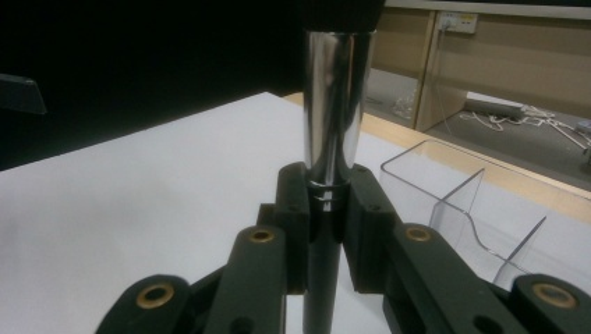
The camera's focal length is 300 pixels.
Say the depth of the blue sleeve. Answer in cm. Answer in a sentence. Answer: I can't answer that: there isn't a blue sleeve in the photo.
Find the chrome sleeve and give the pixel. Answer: [335, 118]
